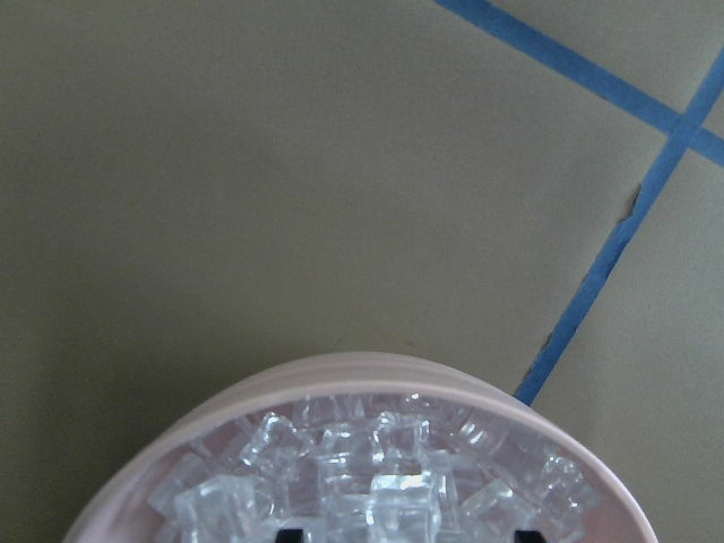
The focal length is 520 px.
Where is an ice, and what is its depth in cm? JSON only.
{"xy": [403, 514], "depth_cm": 18.6}
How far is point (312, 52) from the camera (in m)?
0.21
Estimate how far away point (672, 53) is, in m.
0.22
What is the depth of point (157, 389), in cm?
24.4
